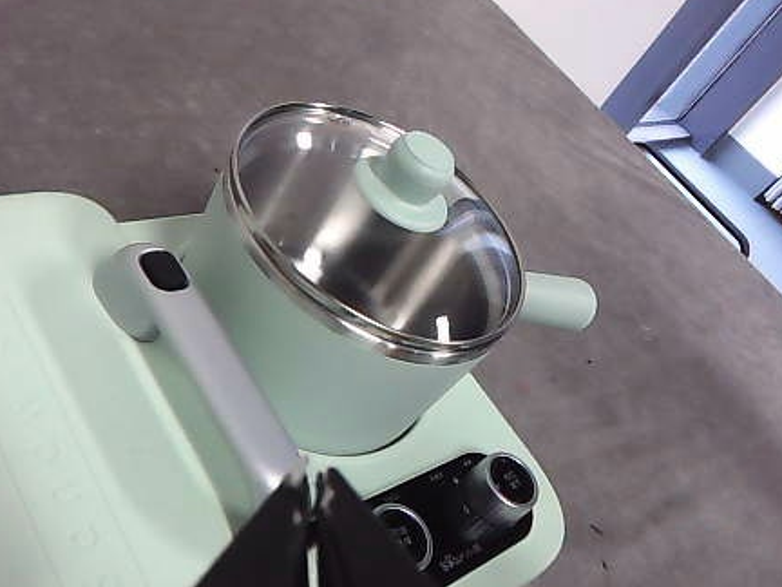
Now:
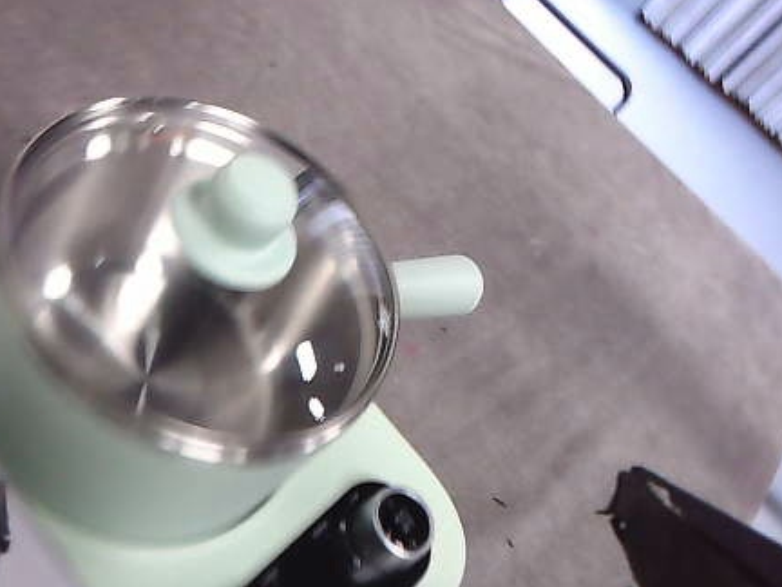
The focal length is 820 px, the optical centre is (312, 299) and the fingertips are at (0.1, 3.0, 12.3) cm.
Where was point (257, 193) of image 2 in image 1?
[426, 155]
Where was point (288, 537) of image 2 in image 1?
[409, 473]
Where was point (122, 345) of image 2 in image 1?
[309, 257]
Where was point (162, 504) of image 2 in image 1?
[325, 399]
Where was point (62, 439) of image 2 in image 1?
[255, 323]
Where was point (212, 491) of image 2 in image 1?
[363, 395]
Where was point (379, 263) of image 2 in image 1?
[511, 252]
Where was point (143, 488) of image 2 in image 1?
[311, 372]
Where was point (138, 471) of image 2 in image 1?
[314, 352]
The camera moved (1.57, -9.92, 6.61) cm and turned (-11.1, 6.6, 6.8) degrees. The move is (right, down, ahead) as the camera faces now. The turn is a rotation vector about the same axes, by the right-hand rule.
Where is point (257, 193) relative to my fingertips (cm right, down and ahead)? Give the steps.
Same point in image 1: (426, 155)
Lens distortion: small
Without the rotation = (426, 155) rotated by (11.1, -6.6, -6.8) degrees = (306, -22)
Parallax in y = -22 - 193 = -215 px
Pixels from centre = -22 - 299 = -321 px
Depth = (focal length * move down - pixels from centre * move ahead) / parallax = (820 * (-9.92) - (-321) * 6.61) / (-215) = (-8134.4 - (-2121.81)) / (-215) = -6012.59 / (-215) = 28.0 cm
Right of the camera = (x - centre x) * depth / focal length = (257 - 312) * 28.0 / 820 = -1.9 cm
Down from the camera = (y - centre y) * depth / focal length = (193 - 299) * 28.0 / 820 = -3.6 cm
Offset = (right, down, depth) - fingertips = (-1.9, -3.6, 28.0) - (0.1, 3.0, 12.3) = (-2.0, -6.6, 15.7) cm
Between the fingers? no
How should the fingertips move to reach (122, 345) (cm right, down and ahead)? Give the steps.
Same point in image 1: (309, 257)
Lens distortion: small
Without the rotation = (309, 257) rotated by (11.1, -6.6, -6.8) degrees = (198, 100)
Parallax in y = 100 - 345 = -245 px
Pixels from centre = 100 - 299 = -199 px
Depth = (focal length * move down - pixels from centre * move ahead) / parallax = (820 * (-9.92) - (-199) * 6.61) / (-245) = (-8134.4 - (-1315.39)) / (-245) = -6819.01 / (-245) = 27.8 cm
Right of the camera = (x - centre x) * depth / focal length = (122 - 312) * 27.8 / 820 = -6.4 cm
Down from the camera = (y - centre y) * depth / focal length = (345 - 299) * 27.8 / 820 = 1.6 cm
Offset = (right, down, depth) - fingertips = (-6.4, 1.6, 27.8) - (0.1, 3.0, 12.3) = (-6.5, -1.4, 15.5) cm
Between the fingers? no
